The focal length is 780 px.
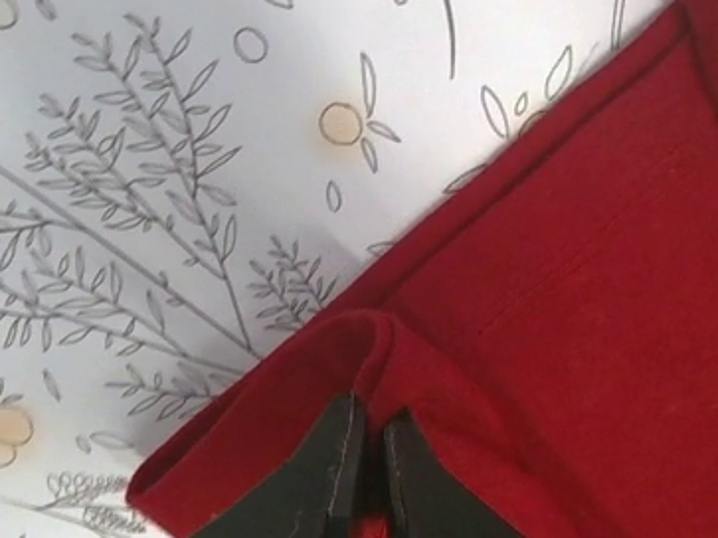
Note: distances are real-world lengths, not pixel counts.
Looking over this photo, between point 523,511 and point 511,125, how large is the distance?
3.48 inches

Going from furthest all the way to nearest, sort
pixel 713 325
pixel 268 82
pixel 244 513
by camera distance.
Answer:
pixel 713 325 → pixel 268 82 → pixel 244 513

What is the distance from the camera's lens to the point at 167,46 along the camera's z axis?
147 millimetres

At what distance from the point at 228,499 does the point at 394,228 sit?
6.9 cm

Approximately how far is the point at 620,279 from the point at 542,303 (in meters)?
0.018

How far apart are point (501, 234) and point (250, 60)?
0.199 feet

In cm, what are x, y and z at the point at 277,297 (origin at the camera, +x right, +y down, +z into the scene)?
(-1.7, 0.6, 16.5)

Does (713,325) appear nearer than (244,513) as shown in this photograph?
No

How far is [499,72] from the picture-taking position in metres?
0.154

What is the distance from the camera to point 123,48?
0.480ft

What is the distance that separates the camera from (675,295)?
0.172 m

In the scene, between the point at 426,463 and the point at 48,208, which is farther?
the point at 48,208

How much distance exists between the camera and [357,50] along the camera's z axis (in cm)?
15.0

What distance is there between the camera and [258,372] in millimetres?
163

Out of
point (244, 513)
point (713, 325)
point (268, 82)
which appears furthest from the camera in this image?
point (713, 325)

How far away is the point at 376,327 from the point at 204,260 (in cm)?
3.8

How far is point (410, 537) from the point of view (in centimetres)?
8.0

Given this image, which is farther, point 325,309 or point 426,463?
point 325,309

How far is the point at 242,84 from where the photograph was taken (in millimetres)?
150

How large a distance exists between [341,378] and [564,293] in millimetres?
52

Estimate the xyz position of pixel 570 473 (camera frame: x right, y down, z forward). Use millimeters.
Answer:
(51, 49, 182)

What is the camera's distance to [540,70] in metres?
0.154

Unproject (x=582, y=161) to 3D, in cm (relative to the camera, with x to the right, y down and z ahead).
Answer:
(4.6, -2.2, 15.9)
